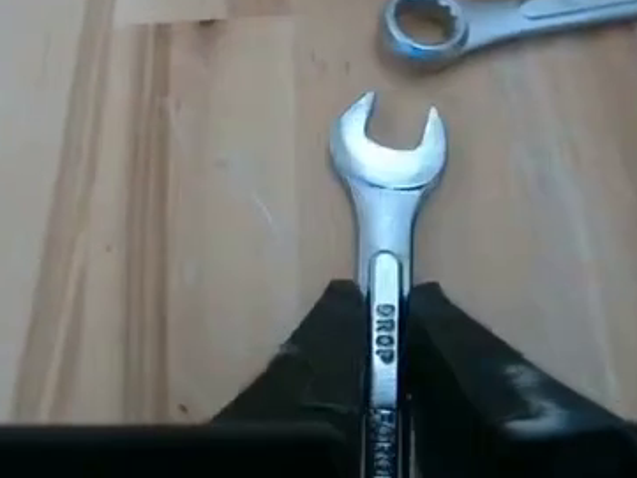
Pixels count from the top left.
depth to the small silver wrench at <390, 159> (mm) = 85
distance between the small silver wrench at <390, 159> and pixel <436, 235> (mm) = 13
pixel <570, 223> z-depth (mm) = 85
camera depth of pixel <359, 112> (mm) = 87
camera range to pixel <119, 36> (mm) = 91
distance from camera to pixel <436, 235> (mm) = 85
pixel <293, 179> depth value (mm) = 87
